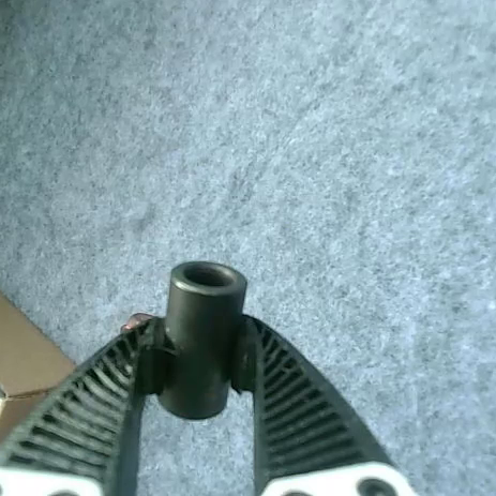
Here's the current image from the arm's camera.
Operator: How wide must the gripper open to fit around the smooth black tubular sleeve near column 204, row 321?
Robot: ~0.017 metres
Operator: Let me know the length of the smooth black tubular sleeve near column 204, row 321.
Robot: ~0.039 metres
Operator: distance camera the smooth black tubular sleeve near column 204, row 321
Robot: ~0.112 metres
